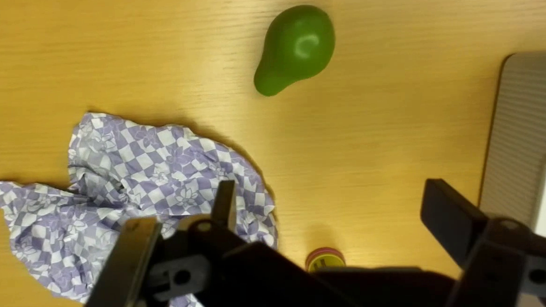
The point at (109,177) sits 393 millimetres from the camera.
Going straight from the point at (412,260) to the point at (234,94) covers 298 millimetres.
The point at (128,107) sits 374 millimetres from the camera.
The point at (358,66) lies at roughly 365 millimetres from the camera.
From the lens, the point at (466,257) is about 127 millimetres away.
The point at (412,260) is more remote from the camera than the point at (234,94) by 58 millimetres.
